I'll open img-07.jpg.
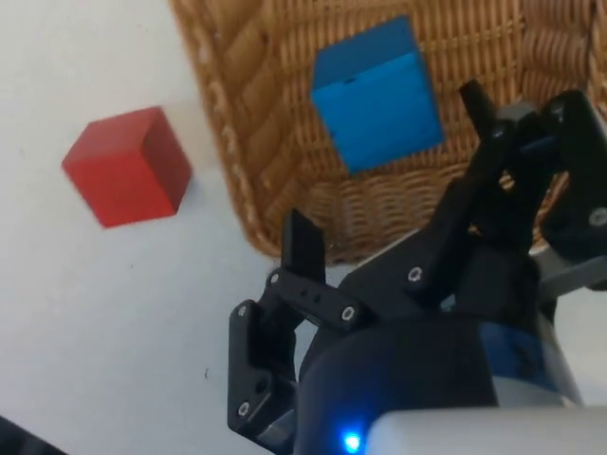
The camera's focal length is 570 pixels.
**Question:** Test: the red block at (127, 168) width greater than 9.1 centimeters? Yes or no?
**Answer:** no

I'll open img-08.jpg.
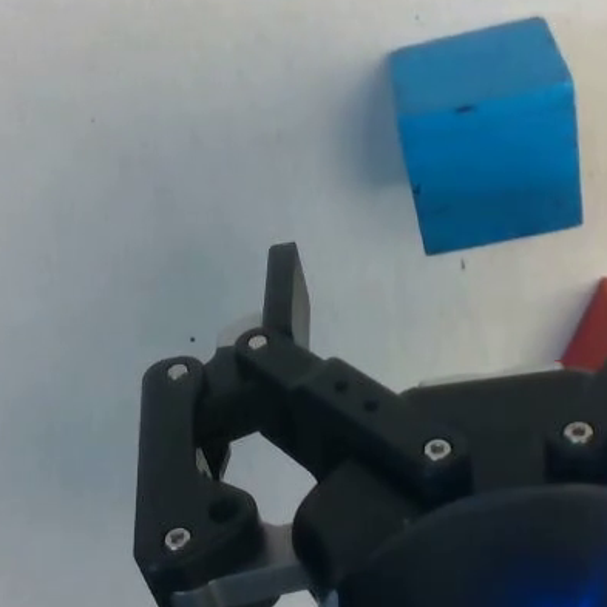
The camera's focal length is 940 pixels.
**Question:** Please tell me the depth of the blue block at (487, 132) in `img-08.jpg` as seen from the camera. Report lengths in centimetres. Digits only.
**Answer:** 27.1

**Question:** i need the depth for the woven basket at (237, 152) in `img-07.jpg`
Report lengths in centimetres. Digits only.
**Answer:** 29.6

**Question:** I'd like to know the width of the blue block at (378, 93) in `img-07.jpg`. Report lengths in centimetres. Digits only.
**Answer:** 5.2

